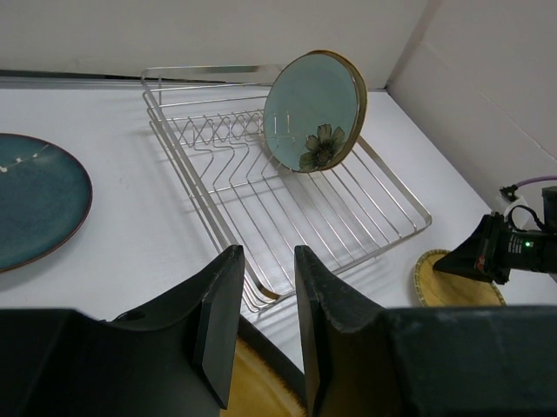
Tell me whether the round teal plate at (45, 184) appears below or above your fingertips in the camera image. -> above
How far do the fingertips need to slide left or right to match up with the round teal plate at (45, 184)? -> left by 301 mm
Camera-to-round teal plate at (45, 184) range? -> ~440 mm
